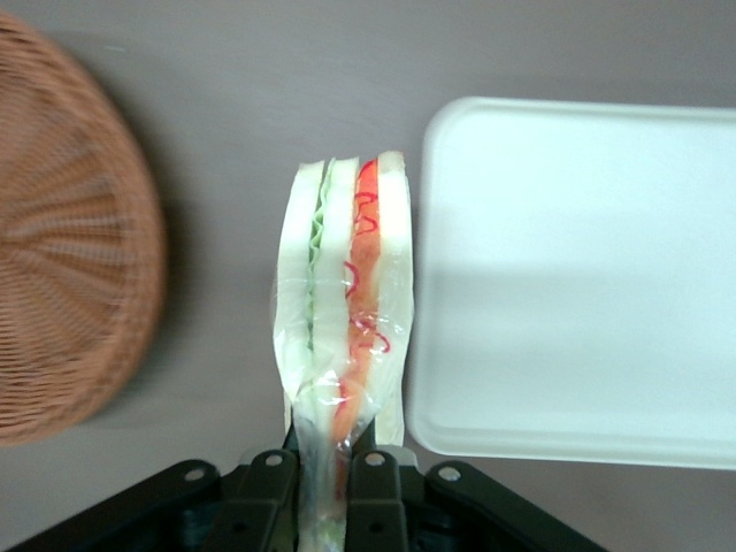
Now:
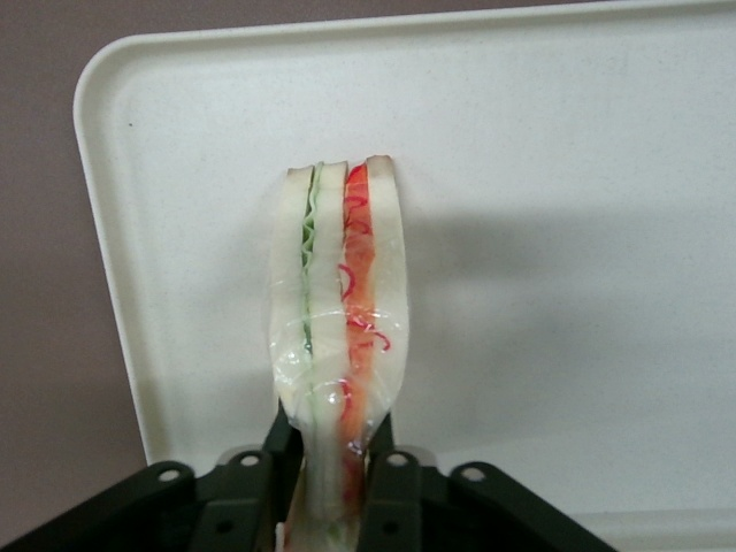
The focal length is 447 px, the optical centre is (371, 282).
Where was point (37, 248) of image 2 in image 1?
hidden
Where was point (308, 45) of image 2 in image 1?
[574, 115]
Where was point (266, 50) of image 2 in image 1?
[549, 114]
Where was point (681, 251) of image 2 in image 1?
out of view
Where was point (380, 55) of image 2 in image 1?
[616, 126]
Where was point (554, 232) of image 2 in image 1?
[702, 246]
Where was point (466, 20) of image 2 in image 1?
[672, 112]
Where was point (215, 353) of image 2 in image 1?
[470, 300]
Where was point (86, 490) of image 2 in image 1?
hidden
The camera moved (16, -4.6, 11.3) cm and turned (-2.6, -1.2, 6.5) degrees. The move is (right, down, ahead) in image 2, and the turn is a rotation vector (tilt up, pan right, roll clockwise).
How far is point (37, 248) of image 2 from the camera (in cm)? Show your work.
In image 1: hidden, so can't triangulate
Depth ≈ 21.2 cm
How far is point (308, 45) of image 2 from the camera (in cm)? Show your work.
In image 1: (574, 115)
Lens distortion: small
Corrected for the turn = (574, 115) rotated by (2.6, 1.2, -6.5) degrees = (567, 66)
Disparity in x = 567 − 308 = 259 px
Pixels from centre = 567 − 371 = 196 px
Depth = (focal length × move right − pixels from centre × move ahead) ÷ disparity = (447 × 16 − 196 × 11.3) ÷ 259 = (7152 − 2214.8) ÷ 259 = 4937.2 ÷ 259 = 19.1 cm
